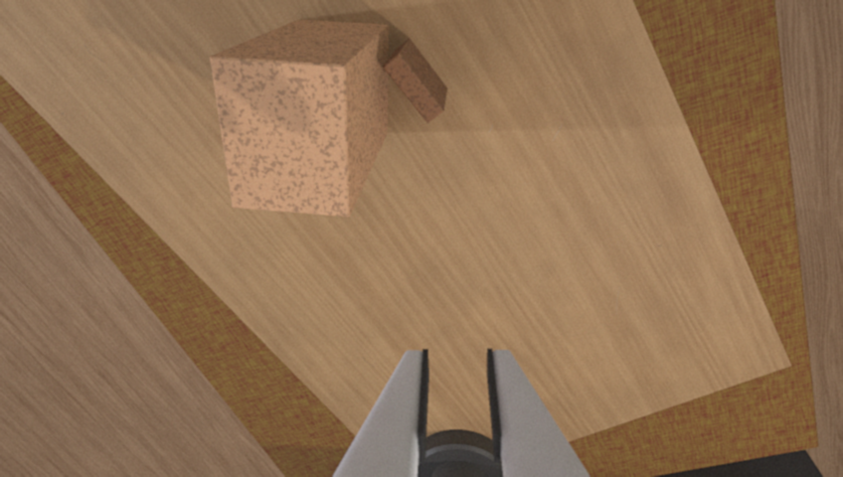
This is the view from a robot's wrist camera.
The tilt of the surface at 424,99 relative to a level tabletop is 1°.
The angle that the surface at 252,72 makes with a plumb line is 90°.
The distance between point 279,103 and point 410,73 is 0.086 metres.
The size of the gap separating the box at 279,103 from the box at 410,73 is 0.004 metres.
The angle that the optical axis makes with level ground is 60°.
